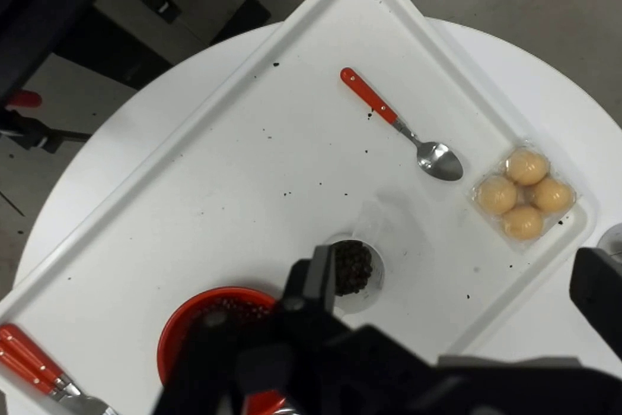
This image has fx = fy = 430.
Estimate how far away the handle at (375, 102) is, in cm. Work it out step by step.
Actual size ~ 8.7 cm
Edge pixels: (342, 69), (393, 121)
Size in pixels = sqrt((393 - 342)**2 + (121 - 69)**2) = 73 px
Distance = focal length * actual size / size in pixels = 430 * 8.7 / 73 = 51.2 cm
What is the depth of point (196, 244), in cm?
53.1
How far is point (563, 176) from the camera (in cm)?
57.8
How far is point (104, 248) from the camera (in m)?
0.52
